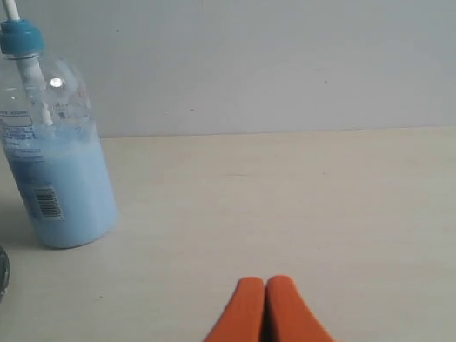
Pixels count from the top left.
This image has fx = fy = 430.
Need the bottle's length.

Probably 22.3 cm.

